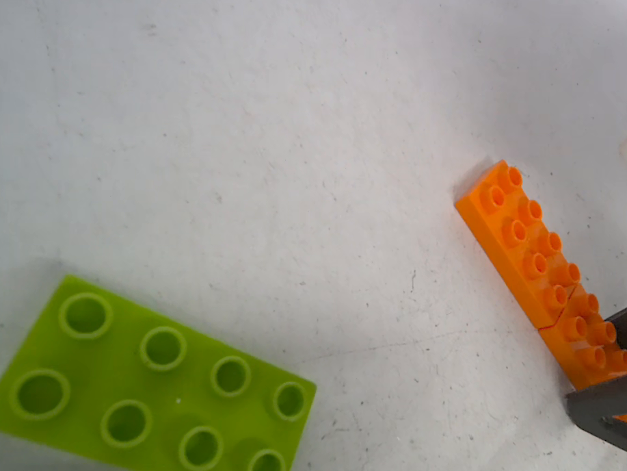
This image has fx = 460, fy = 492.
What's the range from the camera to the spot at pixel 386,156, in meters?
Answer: 0.172 m
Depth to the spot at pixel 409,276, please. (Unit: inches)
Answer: 6.3 in
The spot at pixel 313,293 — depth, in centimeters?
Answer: 14.2 cm
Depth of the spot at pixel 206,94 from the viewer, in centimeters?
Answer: 14.6 cm
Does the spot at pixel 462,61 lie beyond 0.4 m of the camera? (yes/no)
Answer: no
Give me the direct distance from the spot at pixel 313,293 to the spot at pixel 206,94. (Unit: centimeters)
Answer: 6.2 cm
